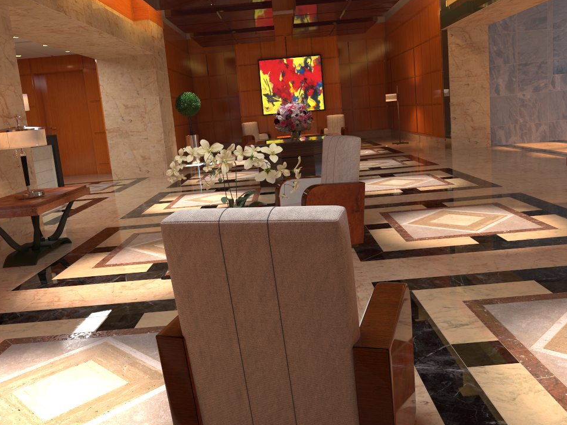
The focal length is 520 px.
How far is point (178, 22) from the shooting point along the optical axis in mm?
11043

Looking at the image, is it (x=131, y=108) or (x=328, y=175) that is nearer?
(x=328, y=175)

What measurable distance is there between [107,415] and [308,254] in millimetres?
1435

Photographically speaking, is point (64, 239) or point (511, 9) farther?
point (511, 9)

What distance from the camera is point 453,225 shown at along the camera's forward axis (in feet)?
16.6

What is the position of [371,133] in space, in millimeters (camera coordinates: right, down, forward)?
(3208, -2887, 18905)

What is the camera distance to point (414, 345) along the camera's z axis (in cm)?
268

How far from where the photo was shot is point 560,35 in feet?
39.3

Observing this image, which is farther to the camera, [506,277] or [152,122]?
[152,122]

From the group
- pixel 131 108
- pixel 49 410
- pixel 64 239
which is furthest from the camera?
pixel 131 108

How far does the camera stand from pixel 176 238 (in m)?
1.52

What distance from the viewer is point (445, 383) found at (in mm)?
2299

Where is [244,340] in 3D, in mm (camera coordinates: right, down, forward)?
(-115, 380, 1565)

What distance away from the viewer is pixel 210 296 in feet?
5.08

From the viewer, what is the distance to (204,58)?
722 inches

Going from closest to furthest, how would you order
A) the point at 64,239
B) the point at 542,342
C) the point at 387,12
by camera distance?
the point at 542,342 < the point at 64,239 < the point at 387,12

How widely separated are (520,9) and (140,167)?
341 inches

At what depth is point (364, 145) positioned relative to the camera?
15.6 metres

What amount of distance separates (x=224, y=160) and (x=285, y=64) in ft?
46.1

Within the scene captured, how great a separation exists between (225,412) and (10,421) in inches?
47.9

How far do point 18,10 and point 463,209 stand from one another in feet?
19.2

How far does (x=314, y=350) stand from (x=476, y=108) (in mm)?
11639

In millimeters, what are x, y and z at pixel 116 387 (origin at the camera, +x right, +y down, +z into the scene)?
(-797, 833, 2526)
